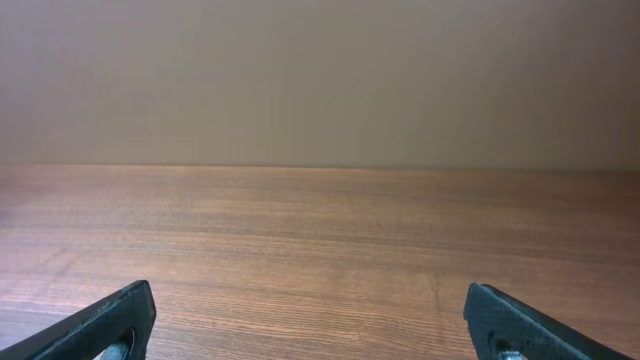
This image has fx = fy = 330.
[request] Is the separation between the spot at pixel (222, 110) and the camera under 40 cm?
A: No B: Yes
[reply] A
[request] At what distance from the camera does the spot at pixel (489, 332) appear?
A: 1.4 cm B: 2.5 cm C: 4.6 cm D: 8.4 cm
[reply] D
[request] Tell me whether the spot at pixel (481, 227) is closer to the camera than the spot at pixel (330, 279).
A: No B: Yes
[reply] A
